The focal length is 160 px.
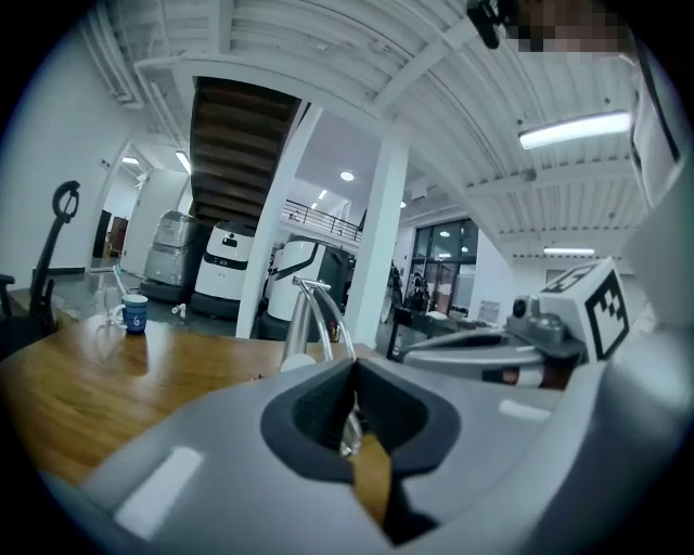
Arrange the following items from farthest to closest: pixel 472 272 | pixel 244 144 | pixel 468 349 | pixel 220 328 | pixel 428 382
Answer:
1. pixel 472 272
2. pixel 244 144
3. pixel 220 328
4. pixel 468 349
5. pixel 428 382

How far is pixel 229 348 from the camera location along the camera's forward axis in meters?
0.380

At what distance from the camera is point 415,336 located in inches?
57.48

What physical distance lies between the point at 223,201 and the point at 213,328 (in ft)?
6.679

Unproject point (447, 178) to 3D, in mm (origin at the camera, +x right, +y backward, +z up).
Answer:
(1265, -1769, 1299)

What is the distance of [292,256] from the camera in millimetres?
1446

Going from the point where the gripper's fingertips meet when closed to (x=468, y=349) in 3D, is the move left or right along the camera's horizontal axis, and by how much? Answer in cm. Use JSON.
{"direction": "right", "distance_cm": 8.0}

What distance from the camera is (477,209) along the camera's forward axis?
7.176ft

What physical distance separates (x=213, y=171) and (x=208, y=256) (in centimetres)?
129.9

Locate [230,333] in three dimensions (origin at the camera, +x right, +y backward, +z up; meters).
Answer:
(-1.100, -1.254, -0.516)

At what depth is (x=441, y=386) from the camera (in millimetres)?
60

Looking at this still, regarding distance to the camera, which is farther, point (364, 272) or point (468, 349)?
point (364, 272)

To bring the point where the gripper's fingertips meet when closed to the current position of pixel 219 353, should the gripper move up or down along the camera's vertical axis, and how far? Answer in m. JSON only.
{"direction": "down", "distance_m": 0.149}

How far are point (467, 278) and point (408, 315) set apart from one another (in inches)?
184.14

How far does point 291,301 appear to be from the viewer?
4.645 ft

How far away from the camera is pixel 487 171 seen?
1573mm

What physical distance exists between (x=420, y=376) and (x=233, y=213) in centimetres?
319.1

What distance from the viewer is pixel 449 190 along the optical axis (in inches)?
77.37

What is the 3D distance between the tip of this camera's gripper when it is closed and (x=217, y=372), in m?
0.373

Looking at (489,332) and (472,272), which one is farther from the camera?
(472,272)

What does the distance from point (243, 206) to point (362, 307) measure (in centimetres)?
246.5

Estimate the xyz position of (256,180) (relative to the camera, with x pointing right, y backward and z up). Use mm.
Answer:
(-1320, -1907, 1356)

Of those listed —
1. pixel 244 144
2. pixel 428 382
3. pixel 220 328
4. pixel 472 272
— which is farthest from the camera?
pixel 472 272

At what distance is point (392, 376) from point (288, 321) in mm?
1492

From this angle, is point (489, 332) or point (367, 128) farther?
point (367, 128)

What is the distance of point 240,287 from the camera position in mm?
1573

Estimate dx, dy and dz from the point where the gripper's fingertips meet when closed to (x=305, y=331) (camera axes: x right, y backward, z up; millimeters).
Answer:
(-71, -105, -22)
